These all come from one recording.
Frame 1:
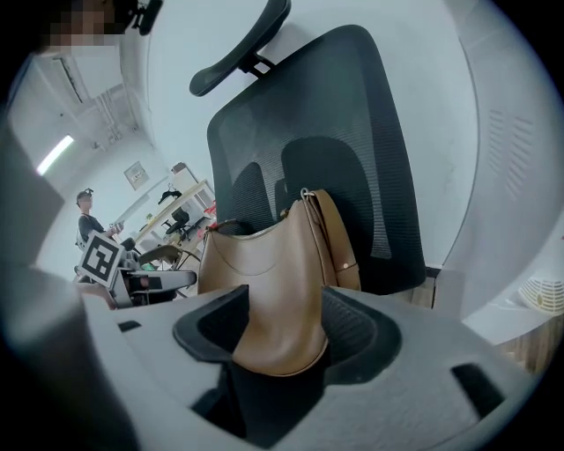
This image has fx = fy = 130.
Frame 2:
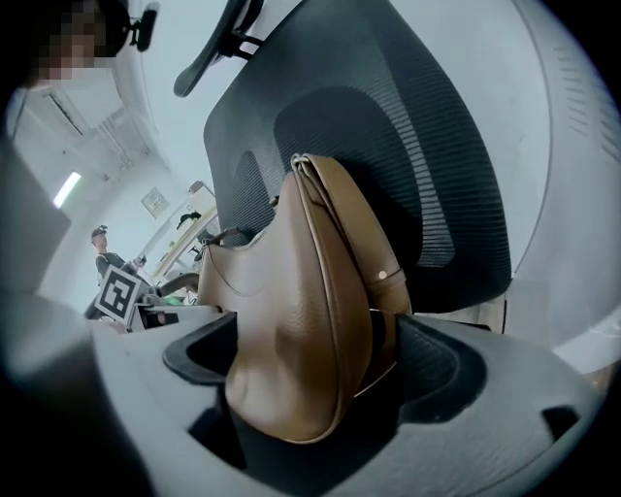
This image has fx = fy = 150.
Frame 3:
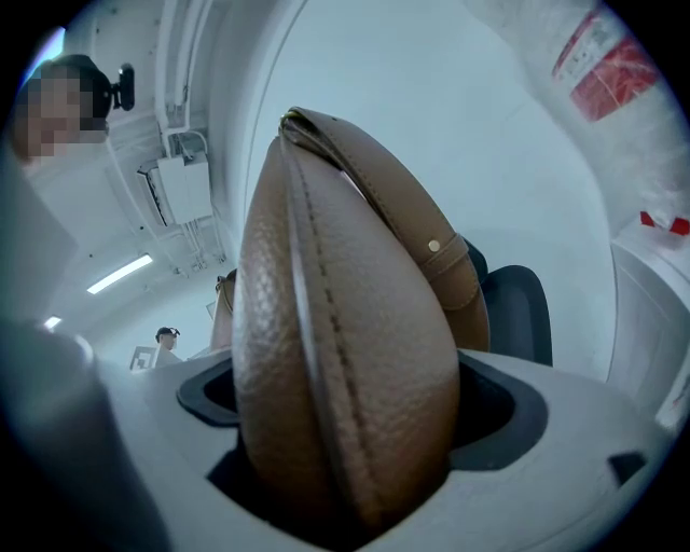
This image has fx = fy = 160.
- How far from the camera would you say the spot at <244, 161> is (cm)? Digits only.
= 98.7
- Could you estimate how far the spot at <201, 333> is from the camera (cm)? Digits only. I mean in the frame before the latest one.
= 5.5
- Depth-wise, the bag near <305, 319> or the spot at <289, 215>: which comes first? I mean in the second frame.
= bag near <305, 319>
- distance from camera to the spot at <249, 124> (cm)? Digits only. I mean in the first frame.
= 27.6
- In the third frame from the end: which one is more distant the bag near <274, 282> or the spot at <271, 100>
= spot at <271, 100>
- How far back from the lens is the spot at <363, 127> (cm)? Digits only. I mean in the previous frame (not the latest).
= 9.8
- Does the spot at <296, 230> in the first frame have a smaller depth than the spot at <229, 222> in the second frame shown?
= Yes
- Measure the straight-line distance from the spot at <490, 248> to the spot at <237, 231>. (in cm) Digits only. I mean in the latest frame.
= 233.5
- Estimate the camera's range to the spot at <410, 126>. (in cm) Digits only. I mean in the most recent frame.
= 30.3
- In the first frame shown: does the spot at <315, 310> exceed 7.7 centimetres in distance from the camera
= Yes
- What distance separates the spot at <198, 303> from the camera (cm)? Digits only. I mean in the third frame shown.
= 259.2
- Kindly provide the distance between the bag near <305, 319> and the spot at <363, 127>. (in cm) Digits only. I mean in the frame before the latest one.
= 15.0
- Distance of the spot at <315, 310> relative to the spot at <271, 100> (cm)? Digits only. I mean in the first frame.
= 38.9
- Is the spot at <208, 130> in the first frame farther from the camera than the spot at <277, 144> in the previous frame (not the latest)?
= Yes
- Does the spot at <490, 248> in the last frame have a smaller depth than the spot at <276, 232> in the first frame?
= No
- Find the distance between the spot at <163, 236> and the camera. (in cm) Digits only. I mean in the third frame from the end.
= 242.9
